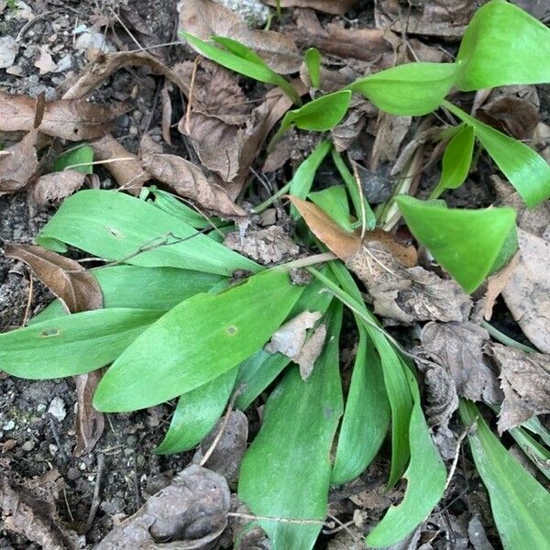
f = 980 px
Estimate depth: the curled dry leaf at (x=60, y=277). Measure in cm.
Roughly 51.7 cm from the viewpoint.
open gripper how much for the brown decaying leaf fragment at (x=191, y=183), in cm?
1.8 cm wide.
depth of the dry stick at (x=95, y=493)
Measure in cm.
I'd estimate 50.5 cm.
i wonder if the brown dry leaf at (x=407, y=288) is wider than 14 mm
yep
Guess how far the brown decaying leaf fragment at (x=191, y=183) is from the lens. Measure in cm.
The depth is 54.4 cm.
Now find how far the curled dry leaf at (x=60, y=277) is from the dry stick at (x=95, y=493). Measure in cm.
11.4 cm
